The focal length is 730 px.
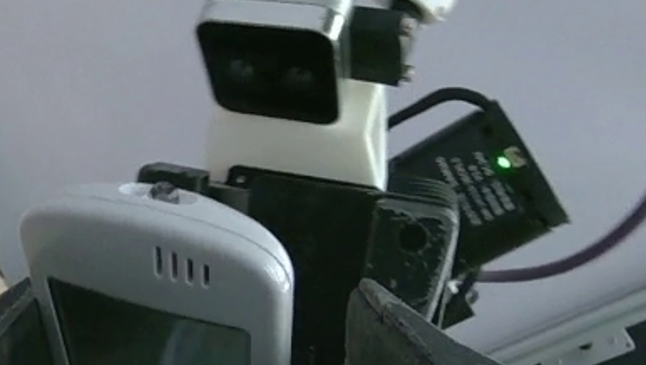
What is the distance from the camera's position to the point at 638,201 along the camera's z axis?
880 mm

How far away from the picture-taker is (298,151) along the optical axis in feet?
0.76

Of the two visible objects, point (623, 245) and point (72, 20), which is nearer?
point (72, 20)

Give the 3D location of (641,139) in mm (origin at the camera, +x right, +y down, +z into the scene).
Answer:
(342, -46, 864)

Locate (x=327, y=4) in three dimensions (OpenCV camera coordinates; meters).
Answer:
(0.000, -0.049, 0.203)

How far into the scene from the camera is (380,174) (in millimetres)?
235

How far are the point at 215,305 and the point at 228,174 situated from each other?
0.423 ft

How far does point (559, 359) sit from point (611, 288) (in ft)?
0.48

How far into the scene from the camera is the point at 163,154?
0.84m

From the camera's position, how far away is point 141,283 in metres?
0.11

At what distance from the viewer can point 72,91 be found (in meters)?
0.82

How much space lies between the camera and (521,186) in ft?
0.91

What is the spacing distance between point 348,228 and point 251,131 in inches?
1.94

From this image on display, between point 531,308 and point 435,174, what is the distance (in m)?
0.67

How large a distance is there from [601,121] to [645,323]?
0.34 m

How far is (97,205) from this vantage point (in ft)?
0.35

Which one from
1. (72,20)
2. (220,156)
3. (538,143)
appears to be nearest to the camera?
(220,156)

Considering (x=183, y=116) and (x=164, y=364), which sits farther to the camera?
(x=183, y=116)

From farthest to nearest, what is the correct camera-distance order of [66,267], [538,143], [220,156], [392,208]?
[538,143] > [220,156] > [392,208] > [66,267]

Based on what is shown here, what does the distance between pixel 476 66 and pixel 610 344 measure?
43.0cm

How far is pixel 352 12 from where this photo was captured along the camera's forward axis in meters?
0.21

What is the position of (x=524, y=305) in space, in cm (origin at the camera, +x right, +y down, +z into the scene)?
(23.2, 14.6, 90.3)

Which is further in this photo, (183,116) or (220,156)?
(183,116)
